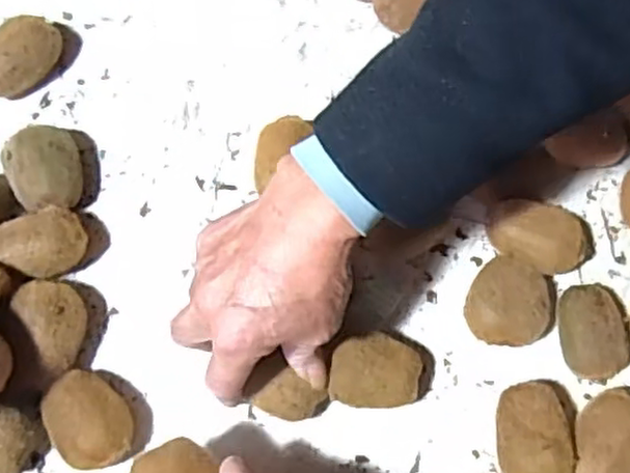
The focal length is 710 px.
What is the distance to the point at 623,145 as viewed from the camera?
0.52m

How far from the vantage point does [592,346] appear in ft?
1.48

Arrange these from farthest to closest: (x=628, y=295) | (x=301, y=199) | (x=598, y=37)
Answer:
(x=628, y=295) > (x=301, y=199) > (x=598, y=37)

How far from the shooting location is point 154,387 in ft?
1.61

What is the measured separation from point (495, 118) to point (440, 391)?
0.21m

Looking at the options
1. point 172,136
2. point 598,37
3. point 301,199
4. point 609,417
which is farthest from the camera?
point 172,136

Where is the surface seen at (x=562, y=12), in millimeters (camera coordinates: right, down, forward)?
(116, -104, 322)

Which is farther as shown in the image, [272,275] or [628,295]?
[628,295]

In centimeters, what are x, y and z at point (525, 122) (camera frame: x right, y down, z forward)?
(10.7, -5.7, 35.0)

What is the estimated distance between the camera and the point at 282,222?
373mm

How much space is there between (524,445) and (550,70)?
227 mm

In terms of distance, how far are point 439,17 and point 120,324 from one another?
0.30 metres

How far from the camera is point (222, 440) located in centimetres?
47.4

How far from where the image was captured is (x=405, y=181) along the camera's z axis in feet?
1.16

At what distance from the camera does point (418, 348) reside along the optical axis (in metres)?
0.48

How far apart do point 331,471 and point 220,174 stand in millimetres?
227

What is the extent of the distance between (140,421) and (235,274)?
0.503 feet

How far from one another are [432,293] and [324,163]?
0.581ft

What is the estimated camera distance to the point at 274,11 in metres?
0.59

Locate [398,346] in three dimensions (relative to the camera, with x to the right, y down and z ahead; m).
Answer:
(0.054, 0.071, 0.457)

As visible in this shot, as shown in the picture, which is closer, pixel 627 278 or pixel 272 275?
pixel 272 275

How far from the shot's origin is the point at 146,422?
0.48m
